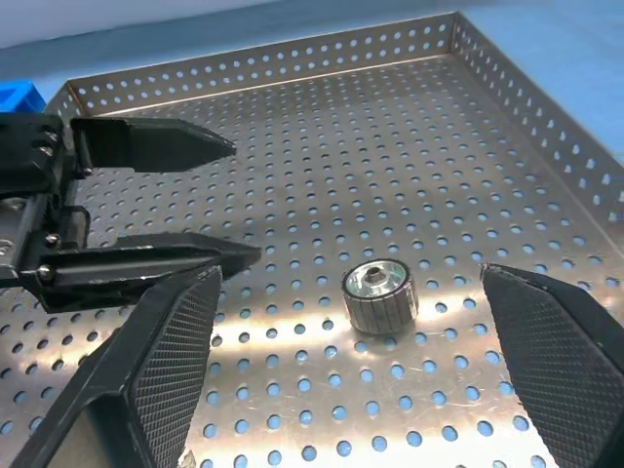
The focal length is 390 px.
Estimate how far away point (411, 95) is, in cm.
36.1
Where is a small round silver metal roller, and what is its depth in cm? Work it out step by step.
Location: (377, 288)
Opposite edges: (371, 262), (389, 332)
Size in the image = √((389 − 371)² + (332 − 262)²) = 72 px
True size ≈ 3.6 cm
Distance = focal length × true size / size in the image = 390 × 3.6 / 72 = 19.5 cm
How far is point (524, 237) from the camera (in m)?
0.231
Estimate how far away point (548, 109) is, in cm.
26.1
